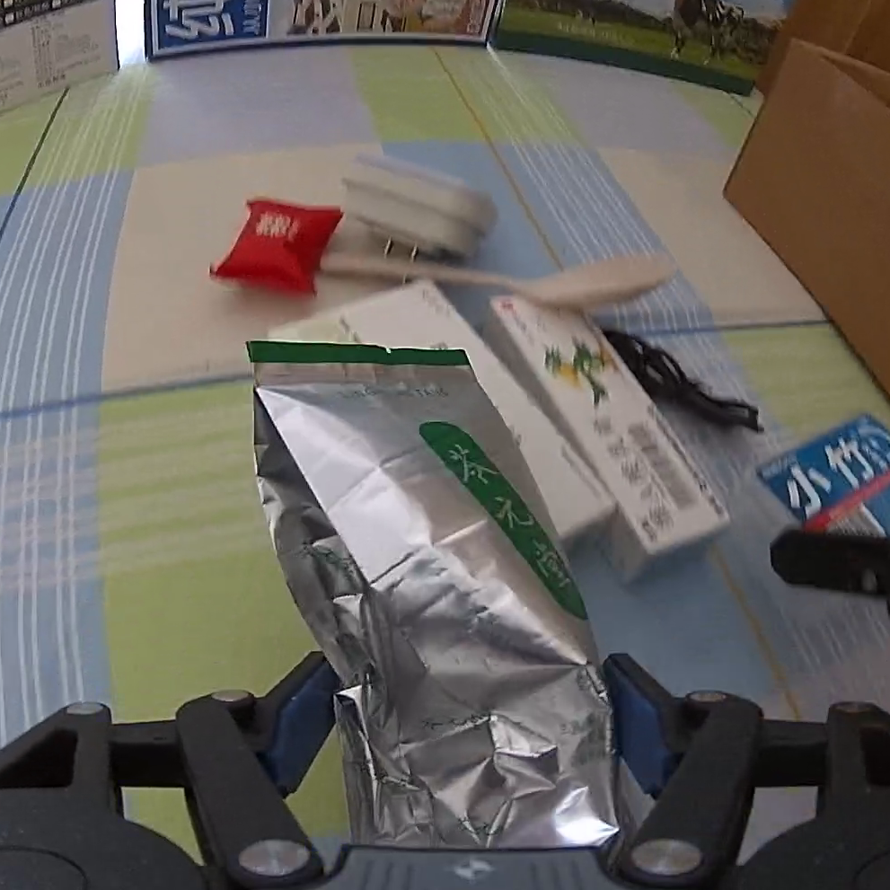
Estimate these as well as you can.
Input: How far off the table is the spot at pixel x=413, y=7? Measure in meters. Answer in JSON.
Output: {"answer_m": 0.036}
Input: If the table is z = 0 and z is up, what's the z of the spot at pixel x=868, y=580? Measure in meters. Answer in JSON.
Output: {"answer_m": 0.072}
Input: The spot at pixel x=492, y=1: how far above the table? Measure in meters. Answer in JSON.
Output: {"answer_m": 0.046}
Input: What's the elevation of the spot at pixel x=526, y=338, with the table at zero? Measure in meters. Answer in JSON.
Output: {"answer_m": 0.021}
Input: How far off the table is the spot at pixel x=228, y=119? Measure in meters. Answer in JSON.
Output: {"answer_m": 0.000}
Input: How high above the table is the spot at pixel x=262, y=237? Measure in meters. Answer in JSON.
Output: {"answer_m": 0.022}
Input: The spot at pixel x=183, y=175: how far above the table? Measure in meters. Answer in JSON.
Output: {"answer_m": 0.000}
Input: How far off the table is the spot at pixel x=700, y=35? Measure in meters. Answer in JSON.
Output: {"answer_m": 0.056}
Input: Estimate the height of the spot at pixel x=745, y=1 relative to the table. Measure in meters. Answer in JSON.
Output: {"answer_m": 0.106}
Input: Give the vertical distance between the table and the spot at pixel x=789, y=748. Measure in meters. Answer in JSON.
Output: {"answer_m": 0.116}
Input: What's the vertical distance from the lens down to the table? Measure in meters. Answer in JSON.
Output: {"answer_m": 0.198}
